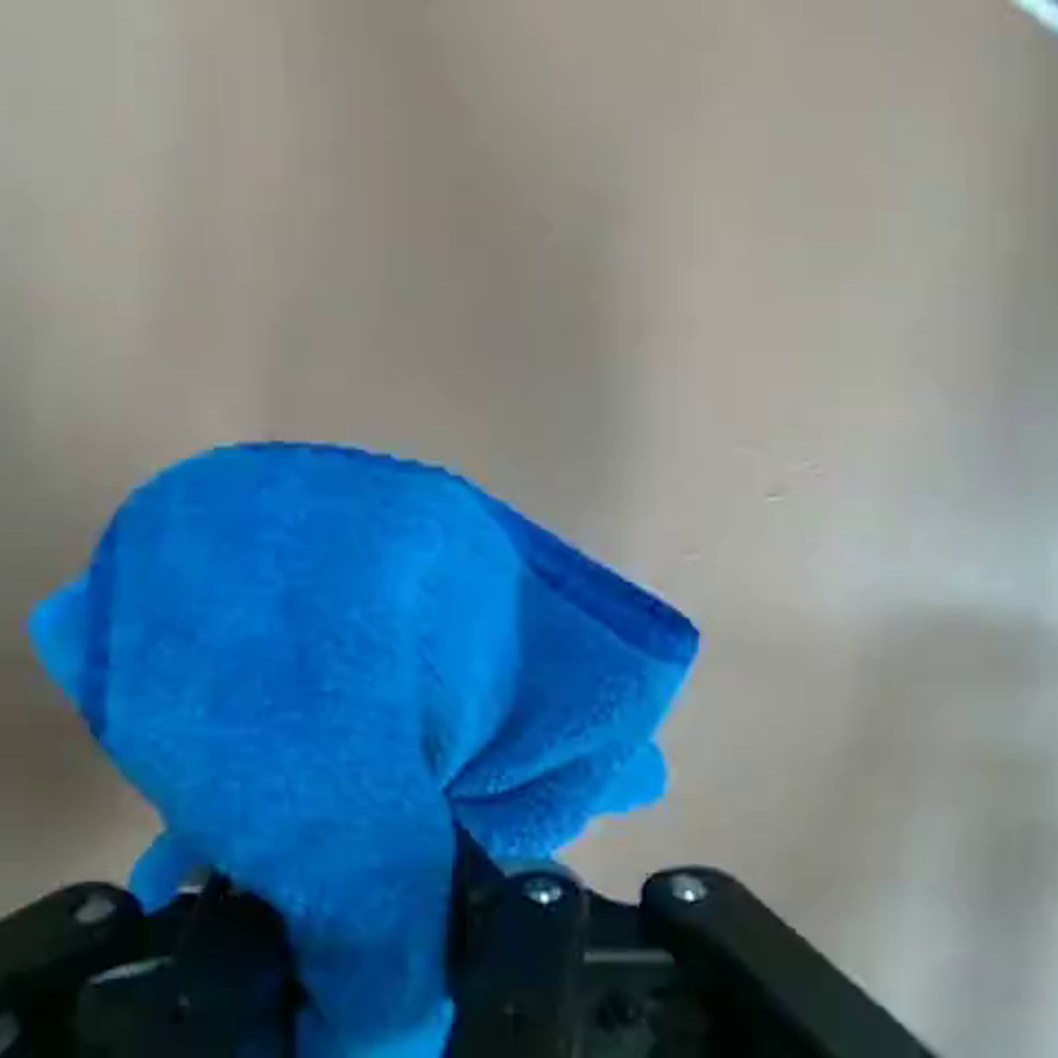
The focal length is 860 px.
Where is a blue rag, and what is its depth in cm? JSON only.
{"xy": [331, 655], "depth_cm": 10.5}
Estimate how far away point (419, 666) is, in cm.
11.2
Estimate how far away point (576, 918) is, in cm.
9.8
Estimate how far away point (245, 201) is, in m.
0.230
